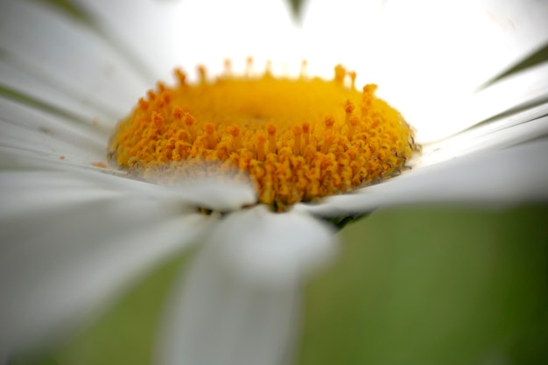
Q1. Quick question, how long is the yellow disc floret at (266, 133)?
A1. 0.6 in

